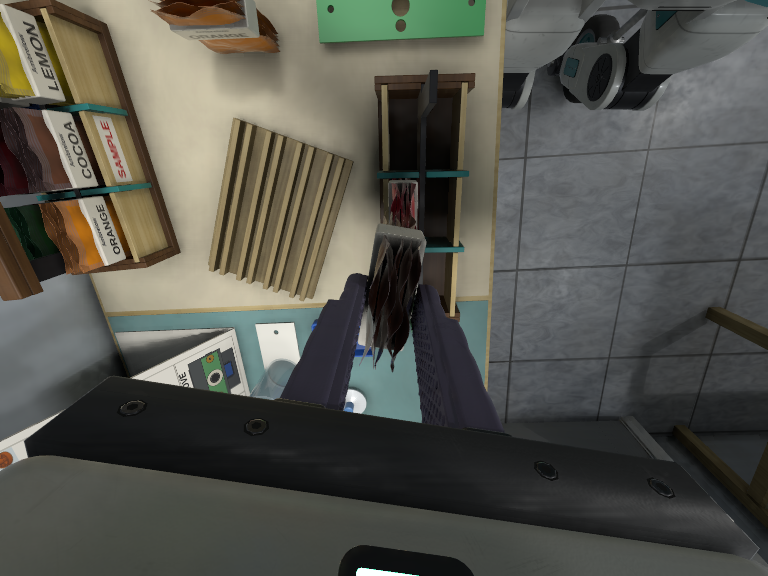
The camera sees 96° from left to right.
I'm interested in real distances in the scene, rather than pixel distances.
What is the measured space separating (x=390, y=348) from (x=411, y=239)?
64 mm

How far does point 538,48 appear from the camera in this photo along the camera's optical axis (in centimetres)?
54.0

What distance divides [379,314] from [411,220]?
115mm

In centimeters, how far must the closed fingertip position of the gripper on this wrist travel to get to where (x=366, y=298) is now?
1.4

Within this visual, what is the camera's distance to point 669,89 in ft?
3.58

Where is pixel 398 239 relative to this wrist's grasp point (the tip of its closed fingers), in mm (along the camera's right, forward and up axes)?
(5, -12, 33)

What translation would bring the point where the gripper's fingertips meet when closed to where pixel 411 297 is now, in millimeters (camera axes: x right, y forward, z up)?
(12, -15, 1)

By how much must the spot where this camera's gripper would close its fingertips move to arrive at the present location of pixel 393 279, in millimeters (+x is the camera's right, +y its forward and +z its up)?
(2, -18, 11)

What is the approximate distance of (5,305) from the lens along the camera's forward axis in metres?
0.41

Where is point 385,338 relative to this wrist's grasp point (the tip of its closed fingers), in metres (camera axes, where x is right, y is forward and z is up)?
(-0.003, -0.011, -0.023)

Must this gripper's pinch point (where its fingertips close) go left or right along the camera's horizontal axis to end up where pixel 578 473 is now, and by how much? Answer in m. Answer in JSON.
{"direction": "right", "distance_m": 0.036}

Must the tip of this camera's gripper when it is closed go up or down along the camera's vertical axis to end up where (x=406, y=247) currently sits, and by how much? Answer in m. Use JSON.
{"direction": "up", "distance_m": 0.029}

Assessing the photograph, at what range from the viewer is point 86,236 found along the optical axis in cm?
36.9

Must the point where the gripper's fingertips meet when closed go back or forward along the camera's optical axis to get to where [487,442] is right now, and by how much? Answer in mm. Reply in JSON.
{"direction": "back", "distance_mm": 133}

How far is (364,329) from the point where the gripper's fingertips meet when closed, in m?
0.03

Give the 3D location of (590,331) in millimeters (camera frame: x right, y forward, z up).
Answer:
(828, 1395, -174)

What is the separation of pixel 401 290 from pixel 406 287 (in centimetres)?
1.9

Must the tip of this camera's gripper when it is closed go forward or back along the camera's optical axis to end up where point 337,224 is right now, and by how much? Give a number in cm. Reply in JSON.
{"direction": "forward", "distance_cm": 26.5}

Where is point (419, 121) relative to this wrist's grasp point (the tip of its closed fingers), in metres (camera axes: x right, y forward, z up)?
(0.035, 0.168, 0.186)

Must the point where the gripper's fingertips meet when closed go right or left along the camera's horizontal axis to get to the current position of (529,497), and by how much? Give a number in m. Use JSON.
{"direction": "right", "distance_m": 0.023}
